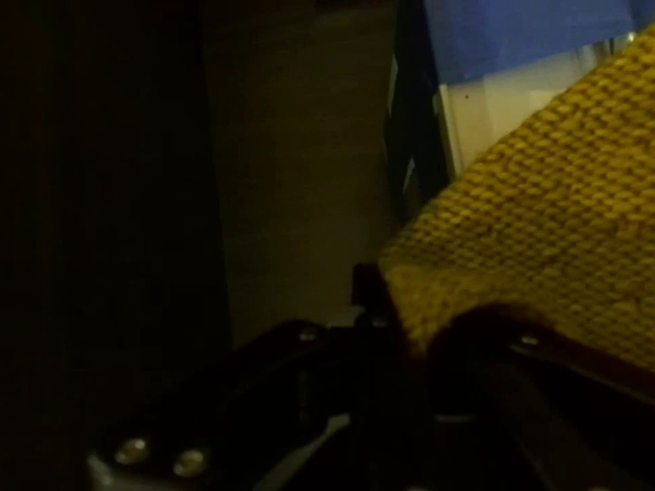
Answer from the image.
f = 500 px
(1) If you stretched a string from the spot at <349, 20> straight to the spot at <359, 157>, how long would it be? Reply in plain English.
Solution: The segment joining the spot at <349, 20> and the spot at <359, 157> has a length of 5.0 inches.
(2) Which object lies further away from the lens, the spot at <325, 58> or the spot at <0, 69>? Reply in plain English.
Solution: As for the spot at <325, 58> and the spot at <0, 69>, the farther away is the spot at <325, 58>.
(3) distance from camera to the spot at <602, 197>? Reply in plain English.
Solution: The distance between the lens and the spot at <602, 197> is 5.4 inches.
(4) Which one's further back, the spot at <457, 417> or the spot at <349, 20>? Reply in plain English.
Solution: Between the spot at <457, 417> and the spot at <349, 20>, the object deeper in the scene is the spot at <349, 20>.
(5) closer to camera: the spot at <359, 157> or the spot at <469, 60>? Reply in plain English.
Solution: Looking at the spot at <359, 157> and the spot at <469, 60>, what sits nearer the lens is the spot at <469, 60>.
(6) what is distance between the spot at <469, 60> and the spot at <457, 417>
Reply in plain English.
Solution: The direct distance between the spot at <469, 60> and the spot at <457, 417> works out to 5.4 inches.
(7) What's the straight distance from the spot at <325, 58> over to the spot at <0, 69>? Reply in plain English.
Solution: The segment joining the spot at <325, 58> and the spot at <0, 69> has a length of 12.5 inches.
